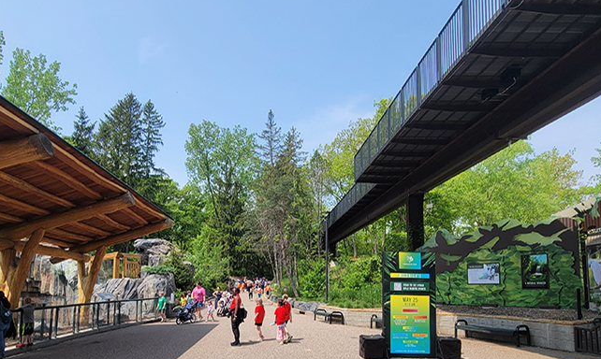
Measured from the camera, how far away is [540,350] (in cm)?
1368

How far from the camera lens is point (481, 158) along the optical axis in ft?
55.2

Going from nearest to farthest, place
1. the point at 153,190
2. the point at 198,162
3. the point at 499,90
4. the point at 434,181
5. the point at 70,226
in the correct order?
the point at 499,90 < the point at 70,226 < the point at 434,181 < the point at 153,190 < the point at 198,162

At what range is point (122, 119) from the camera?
5760 cm

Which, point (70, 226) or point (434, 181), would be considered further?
point (434, 181)

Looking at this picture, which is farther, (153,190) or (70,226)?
(153,190)

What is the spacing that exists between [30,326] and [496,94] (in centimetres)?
1425

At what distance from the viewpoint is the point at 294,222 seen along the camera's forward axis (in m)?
37.7

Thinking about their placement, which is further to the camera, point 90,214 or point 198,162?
point 198,162

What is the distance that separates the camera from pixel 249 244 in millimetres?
49411

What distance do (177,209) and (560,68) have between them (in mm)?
57381

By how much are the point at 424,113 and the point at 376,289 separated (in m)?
15.0

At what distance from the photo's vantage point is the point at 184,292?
32.8m

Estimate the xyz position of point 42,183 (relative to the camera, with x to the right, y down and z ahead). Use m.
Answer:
(-6.45, 0.11, 11.45)

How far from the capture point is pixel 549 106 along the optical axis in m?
12.3

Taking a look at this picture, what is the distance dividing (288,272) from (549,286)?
21296mm

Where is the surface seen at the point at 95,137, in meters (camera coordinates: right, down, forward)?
(-25.11, -5.09, 56.80)

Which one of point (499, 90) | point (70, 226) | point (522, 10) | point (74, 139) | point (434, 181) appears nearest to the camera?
point (522, 10)

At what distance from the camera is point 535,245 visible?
18.4 metres

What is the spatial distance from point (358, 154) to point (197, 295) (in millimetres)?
11935

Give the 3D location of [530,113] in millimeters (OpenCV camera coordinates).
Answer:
(6001, -1720, 13089)

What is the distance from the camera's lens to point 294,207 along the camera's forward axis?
3759cm

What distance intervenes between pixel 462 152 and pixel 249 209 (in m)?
31.0
